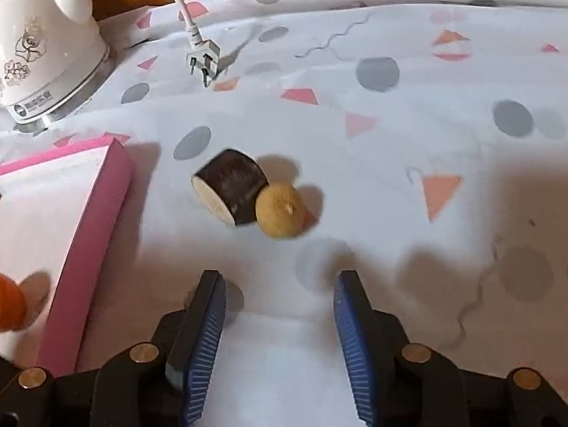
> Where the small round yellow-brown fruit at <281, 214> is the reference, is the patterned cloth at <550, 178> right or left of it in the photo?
right
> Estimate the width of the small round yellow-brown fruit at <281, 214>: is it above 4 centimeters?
no
